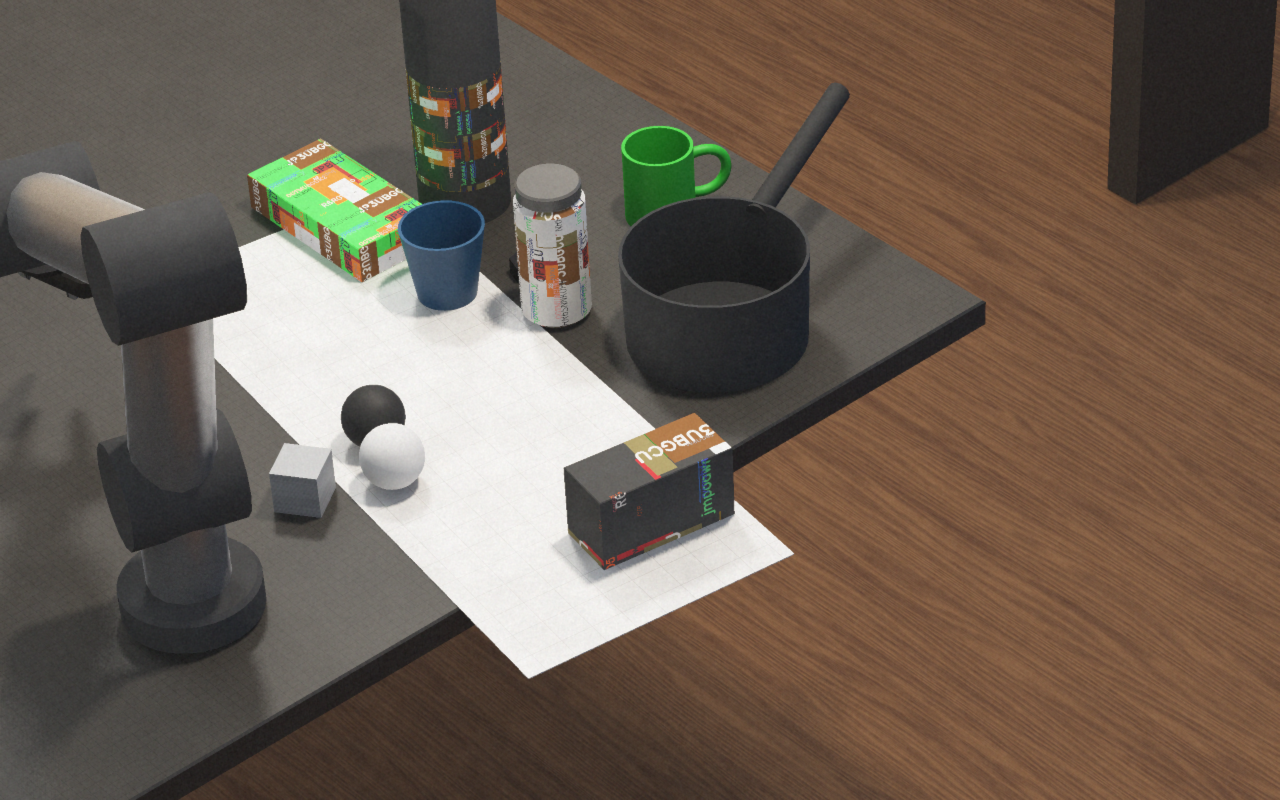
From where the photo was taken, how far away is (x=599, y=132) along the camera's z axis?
3621 mm

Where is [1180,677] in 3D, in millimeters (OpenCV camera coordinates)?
(594, 305, 4087)

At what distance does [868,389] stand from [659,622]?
0.936 metres

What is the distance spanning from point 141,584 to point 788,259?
0.679m

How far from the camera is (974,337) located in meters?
4.594

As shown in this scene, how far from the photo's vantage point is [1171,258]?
4707mm

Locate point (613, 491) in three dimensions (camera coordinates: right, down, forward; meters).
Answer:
(-0.022, 0.075, 3.065)

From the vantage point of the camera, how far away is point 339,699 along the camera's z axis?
3.020 metres

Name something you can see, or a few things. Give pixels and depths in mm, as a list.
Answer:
- box (649, 491): 3077 mm
- cube (302, 480): 3150 mm

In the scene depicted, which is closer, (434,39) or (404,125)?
(434,39)

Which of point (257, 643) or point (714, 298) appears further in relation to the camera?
point (714, 298)

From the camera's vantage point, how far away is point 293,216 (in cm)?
348.4

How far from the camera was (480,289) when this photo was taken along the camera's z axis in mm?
3422

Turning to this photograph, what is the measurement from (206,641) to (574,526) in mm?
324

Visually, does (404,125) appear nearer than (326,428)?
No

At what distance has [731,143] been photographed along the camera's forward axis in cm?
495.7

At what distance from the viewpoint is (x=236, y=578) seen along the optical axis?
305.8 centimetres

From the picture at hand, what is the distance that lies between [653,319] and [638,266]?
10.8 cm
